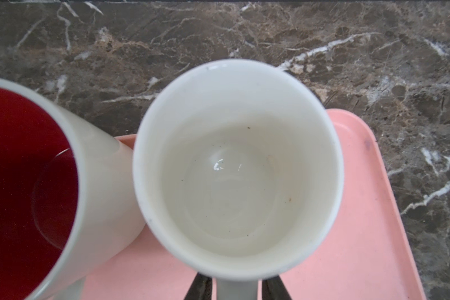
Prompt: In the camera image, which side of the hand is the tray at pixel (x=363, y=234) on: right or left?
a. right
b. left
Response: a. right

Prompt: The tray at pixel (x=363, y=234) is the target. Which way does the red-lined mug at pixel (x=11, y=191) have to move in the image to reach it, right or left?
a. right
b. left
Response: a. right

